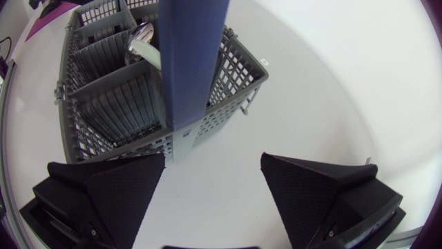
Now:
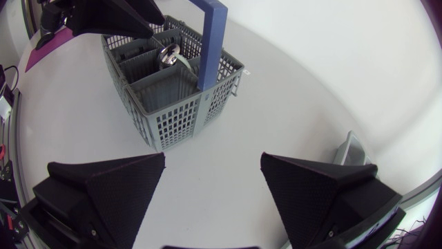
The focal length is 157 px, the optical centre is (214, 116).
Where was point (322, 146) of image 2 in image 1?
hidden
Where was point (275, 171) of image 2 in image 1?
on the gripper
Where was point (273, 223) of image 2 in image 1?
out of view
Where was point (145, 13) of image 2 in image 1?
out of view
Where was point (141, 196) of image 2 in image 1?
on the gripper
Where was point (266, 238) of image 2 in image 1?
out of view
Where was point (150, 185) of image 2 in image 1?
on the gripper
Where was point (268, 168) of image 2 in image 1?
on the gripper
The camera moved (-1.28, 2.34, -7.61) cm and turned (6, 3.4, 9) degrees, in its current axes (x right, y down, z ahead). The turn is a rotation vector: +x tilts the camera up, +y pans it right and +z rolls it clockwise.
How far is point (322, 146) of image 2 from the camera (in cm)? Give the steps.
In image 1: hidden, so can't triangulate
Estimated depth ≈ 31.6 cm
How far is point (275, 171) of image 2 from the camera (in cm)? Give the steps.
In image 1: it moves with the camera, so can't triangulate
Estimated depth ≈ 9.0 cm
